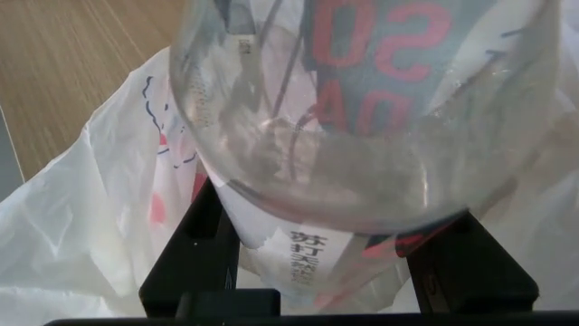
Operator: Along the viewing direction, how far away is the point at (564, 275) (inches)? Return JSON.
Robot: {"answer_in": 7.2}
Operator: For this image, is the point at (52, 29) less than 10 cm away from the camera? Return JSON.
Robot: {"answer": false}
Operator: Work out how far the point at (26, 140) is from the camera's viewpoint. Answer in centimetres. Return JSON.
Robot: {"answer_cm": 21.2}
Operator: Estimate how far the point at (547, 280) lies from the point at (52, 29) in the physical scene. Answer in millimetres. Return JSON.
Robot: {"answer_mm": 450}
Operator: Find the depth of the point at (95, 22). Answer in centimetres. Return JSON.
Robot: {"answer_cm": 29.3}
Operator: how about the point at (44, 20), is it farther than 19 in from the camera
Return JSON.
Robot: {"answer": false}
